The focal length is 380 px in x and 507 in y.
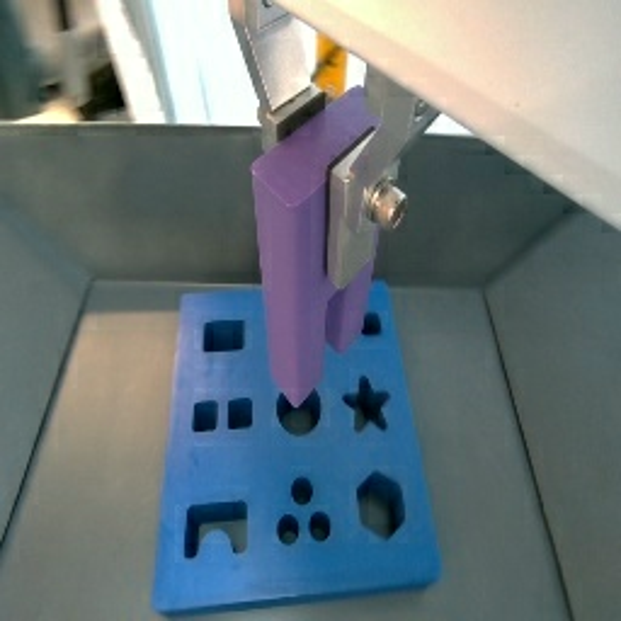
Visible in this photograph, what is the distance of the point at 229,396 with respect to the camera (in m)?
0.364

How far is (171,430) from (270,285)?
24.1 cm

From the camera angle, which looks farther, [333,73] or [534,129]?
[333,73]

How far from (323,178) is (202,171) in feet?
1.067

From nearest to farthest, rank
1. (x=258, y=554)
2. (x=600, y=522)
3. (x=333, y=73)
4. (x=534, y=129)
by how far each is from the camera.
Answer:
(x=534, y=129)
(x=258, y=554)
(x=600, y=522)
(x=333, y=73)

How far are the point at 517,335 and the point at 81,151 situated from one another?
0.505 metres

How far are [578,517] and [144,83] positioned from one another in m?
0.544

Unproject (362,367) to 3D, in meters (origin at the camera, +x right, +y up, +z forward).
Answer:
(0.059, -0.043, 0.381)

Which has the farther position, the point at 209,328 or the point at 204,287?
the point at 204,287

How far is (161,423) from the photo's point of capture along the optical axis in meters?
0.402

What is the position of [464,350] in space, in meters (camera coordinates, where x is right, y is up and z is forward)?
(0.192, -0.036, 0.450)

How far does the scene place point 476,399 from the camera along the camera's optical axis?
423 millimetres

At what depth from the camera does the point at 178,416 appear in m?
0.354

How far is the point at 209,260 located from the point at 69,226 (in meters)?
0.166

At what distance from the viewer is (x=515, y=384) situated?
1.375 feet

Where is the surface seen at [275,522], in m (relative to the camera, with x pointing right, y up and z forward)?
(-0.023, -0.133, 0.314)

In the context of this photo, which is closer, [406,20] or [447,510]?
[406,20]

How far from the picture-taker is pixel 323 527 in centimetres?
33.0

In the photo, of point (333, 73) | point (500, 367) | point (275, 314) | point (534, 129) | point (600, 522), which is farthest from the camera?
point (500, 367)

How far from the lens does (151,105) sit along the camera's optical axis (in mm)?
425

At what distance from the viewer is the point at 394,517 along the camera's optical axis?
0.350 meters

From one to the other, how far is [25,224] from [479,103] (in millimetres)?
515

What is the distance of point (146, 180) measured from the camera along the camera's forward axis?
417 mm
